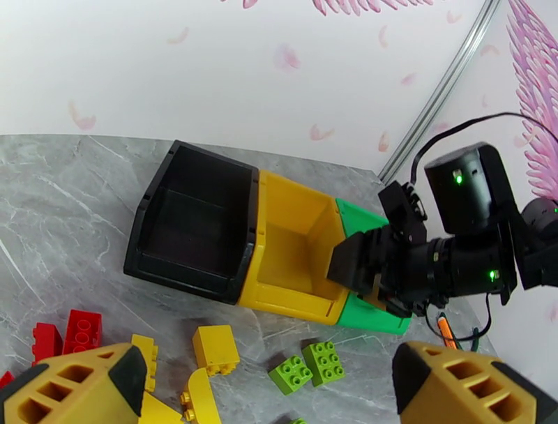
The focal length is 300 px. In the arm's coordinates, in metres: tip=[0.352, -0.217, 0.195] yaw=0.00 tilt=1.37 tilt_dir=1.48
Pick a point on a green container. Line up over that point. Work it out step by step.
Green container: pixel (359, 314)
Spot straight below the gripper: (184, 423)
Error right in the image ~ 0.177 m
Error up in the image ~ 0.137 m
Image right, in the arm's axes = (cos(yaw), sin(yaw)) = (cos(0.00), sin(0.00)) = (1.000, 0.000)
Image up, in the arm's axes = (-sin(yaw), cos(yaw)) = (0.000, 1.000)
Move = error right * image right + error up * image up = 0.177 * (1.000, 0.000) + 0.137 * (0.000, 1.000) = (0.177, 0.137) m
Target = tip + move = (0.352, -0.217) + (0.177, 0.137) = (0.529, -0.080) m
Distance to move = sqrt(0.177**2 + 0.137**2) = 0.224 m
Lined up already (within 0.02 m)? 0.224 >= 0.02, so no
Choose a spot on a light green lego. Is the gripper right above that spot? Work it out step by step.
Light green lego: pixel (320, 355)
Spot straight below the gripper: (184, 423)
Error right in the image ~ 0.133 m
Error up in the image ~ 0.090 m
Image right, in the arm's axes = (cos(yaw), sin(yaw)) = (cos(0.00), sin(0.00)) = (1.000, 0.000)
Image up, in the arm's axes = (-sin(yaw), cos(yaw)) = (0.000, 1.000)
Move = error right * image right + error up * image up = 0.133 * (1.000, 0.000) + 0.090 * (0.000, 1.000) = (0.133, 0.090) m
Target = tip + move = (0.352, -0.217) + (0.133, 0.090) = (0.485, -0.127) m
Distance to move = sqrt(0.133**2 + 0.090**2) = 0.161 m
Lined up (within 0.02 m)? 0.161 >= 0.02, so no
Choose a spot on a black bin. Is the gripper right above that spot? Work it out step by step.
Black bin: pixel (192, 237)
Spot straight below the gripper: (184, 423)
Error right in the image ~ -0.026 m (measured parallel to the ground, though from here the point appears right of the landing spot)
Error up in the image ~ 0.223 m
Image right, in the arm's axes = (cos(yaw), sin(yaw)) = (cos(0.00), sin(0.00)) = (1.000, 0.000)
Image up, in the arm's axes = (-sin(yaw), cos(yaw)) = (0.000, 1.000)
Move = error right * image right + error up * image up = -0.026 * (1.000, 0.000) + 0.223 * (0.000, 1.000) = (-0.026, 0.223) m
Target = tip + move = (0.352, -0.217) + (-0.026, 0.223) = (0.326, 0.006) m
Distance to move = sqrt((-0.026)**2 + 0.223**2) = 0.225 m
Lined up (within 0.02 m)? 0.225 >= 0.02, so no
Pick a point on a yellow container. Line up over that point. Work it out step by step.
Yellow container: pixel (299, 220)
Spot straight below the gripper: (184, 423)
Error right in the image ~ 0.115 m
Error up in the image ~ 0.294 m
Image right, in the arm's axes = (cos(yaw), sin(yaw)) = (cos(0.00), sin(0.00)) = (1.000, 0.000)
Image up, in the arm's axes = (-sin(yaw), cos(yaw)) = (0.000, 1.000)
Move = error right * image right + error up * image up = 0.115 * (1.000, 0.000) + 0.294 * (0.000, 1.000) = (0.115, 0.294) m
Target = tip + move = (0.352, -0.217) + (0.115, 0.294) = (0.467, 0.077) m
Distance to move = sqrt(0.115**2 + 0.294**2) = 0.316 m
Lined up already (within 0.02 m)? 0.316 >= 0.02, so no
